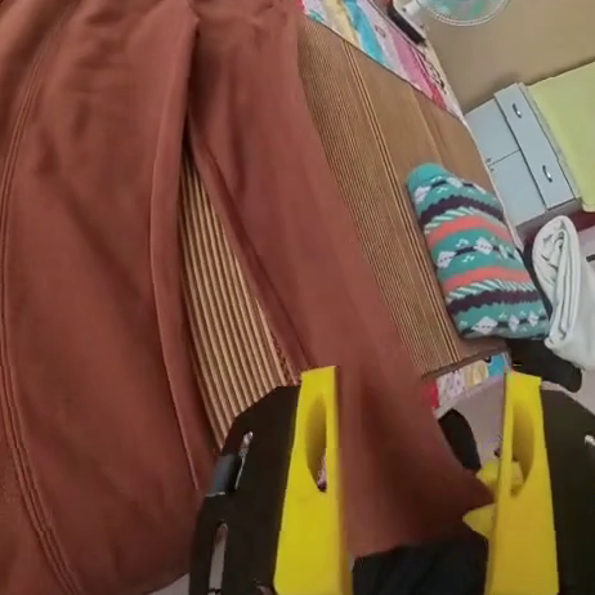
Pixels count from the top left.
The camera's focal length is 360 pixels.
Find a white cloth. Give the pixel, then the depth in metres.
column 576, row 289, 0.744 m
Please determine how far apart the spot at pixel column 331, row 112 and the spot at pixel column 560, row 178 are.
about 2.076 m
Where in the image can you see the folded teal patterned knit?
column 479, row 250
